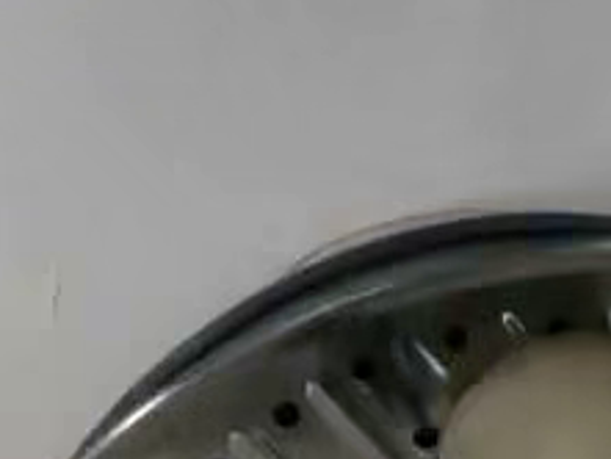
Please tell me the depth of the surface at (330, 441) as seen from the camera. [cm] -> 24.3cm
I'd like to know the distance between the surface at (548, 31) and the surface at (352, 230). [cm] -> 11.7cm
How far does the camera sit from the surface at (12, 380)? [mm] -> 388mm
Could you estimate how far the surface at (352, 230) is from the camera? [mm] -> 382mm
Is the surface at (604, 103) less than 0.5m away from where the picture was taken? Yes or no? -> yes
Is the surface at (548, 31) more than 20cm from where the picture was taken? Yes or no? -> yes
